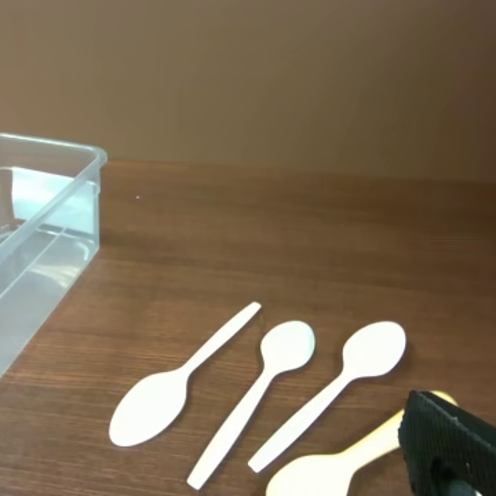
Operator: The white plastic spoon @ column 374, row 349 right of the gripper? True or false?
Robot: True
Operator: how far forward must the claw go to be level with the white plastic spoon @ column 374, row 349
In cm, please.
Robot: 20.4 centimetres
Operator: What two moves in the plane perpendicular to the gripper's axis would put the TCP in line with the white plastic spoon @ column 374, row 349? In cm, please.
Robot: 14.2 centimetres right, 14.0 centimetres down
